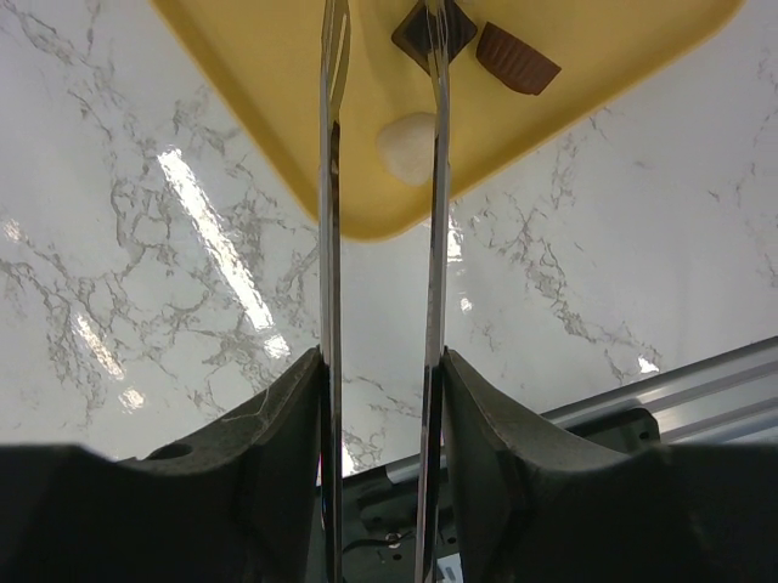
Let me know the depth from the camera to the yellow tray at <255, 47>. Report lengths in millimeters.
approx. 202mm
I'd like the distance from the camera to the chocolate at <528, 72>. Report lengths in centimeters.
approx. 19.5cm
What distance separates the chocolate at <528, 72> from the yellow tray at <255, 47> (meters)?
approx. 0.115m
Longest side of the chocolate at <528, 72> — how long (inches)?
approx. 1.3in
